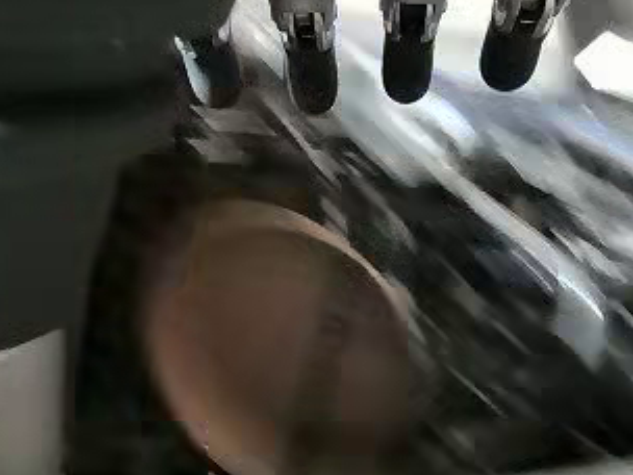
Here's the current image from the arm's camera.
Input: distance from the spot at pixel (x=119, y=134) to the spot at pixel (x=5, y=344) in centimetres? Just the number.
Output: 3.1
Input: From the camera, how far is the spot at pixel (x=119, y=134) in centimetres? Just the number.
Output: 7.0
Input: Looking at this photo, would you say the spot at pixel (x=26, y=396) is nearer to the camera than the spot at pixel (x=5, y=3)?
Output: Nope.
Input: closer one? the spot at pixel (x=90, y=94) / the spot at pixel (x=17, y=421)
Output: spot at pixel (x=90, y=94)
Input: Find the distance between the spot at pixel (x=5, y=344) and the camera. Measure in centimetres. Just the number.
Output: 7.9
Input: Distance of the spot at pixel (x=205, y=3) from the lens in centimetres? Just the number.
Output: 6.9
